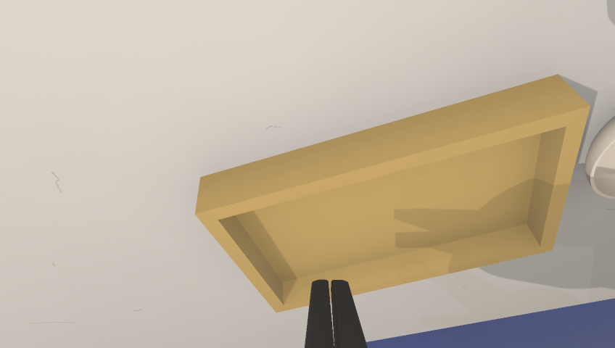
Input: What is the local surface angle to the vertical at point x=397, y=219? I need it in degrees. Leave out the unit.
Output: 90
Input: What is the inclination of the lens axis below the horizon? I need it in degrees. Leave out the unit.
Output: 45
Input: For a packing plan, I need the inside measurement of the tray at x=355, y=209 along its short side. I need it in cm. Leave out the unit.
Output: 7.9
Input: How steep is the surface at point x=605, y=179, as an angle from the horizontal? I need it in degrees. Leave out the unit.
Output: 54
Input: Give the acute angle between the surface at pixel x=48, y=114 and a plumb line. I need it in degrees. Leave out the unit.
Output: 90
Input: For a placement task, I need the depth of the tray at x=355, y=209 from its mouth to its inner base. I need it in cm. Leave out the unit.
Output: 1.4
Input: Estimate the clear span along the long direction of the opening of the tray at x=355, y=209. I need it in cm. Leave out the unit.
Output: 13.3
